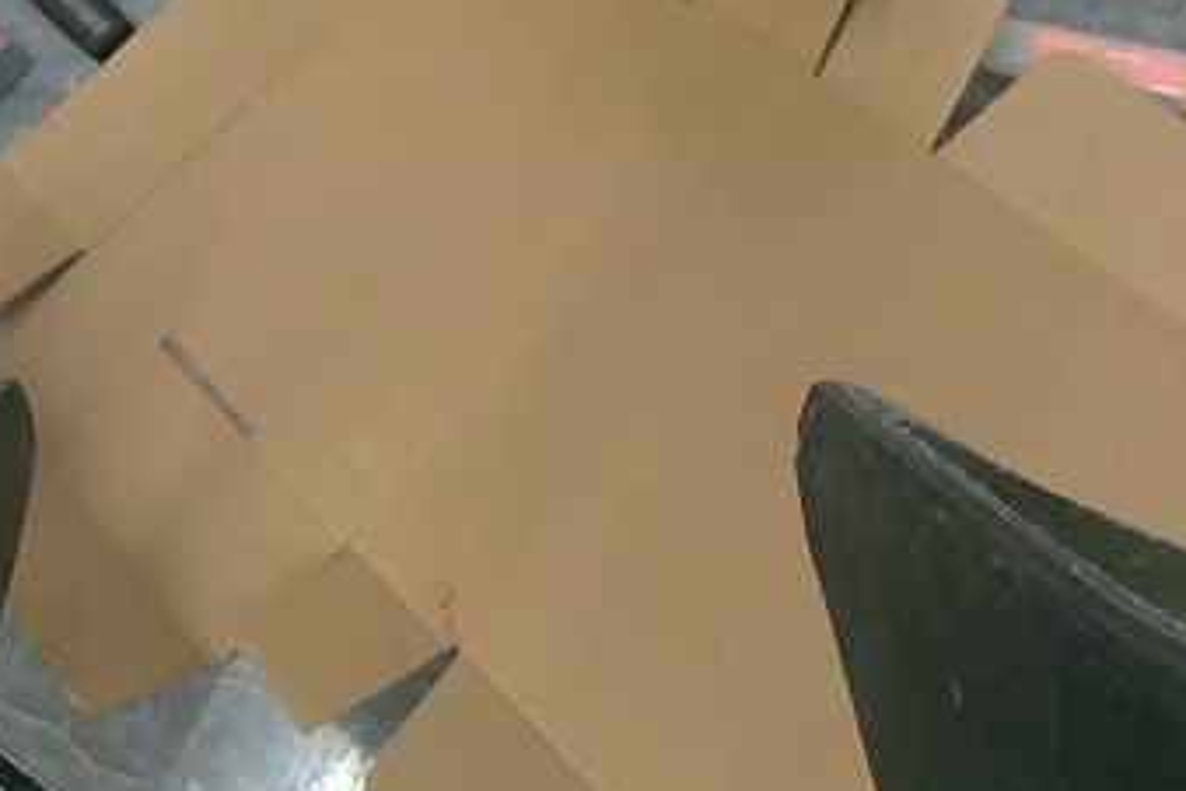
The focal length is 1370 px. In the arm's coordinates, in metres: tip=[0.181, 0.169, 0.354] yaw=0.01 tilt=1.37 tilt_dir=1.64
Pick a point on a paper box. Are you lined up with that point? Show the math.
Paper box: pixel (477, 225)
Spot straight below the gripper: (687, 775)
Error right in the picture: about -0.064 m
Error up in the picture: about 0.209 m
Picture right, in the arm's axes = (cos(yaw), sin(yaw)) = (cos(0.01), sin(0.01)) = (1.000, 0.010)
Picture up, in the arm's axes = (-sin(yaw), cos(yaw)) = (-0.010, 1.000)
Move = error right * picture right + error up * picture up = -0.064 * (1.000, 0.010) + 0.209 * (-0.010, 1.000) = (-0.066, 0.208) m
New position = tip + move = (0.181, 0.169) + (-0.066, 0.208) = (0.115, 0.377) m
Length of the move = sqrt((-0.066)^2 + 0.208^2) = 0.218 m
Lined up (within 0.02 m)? 0.218 >= 0.02, so no
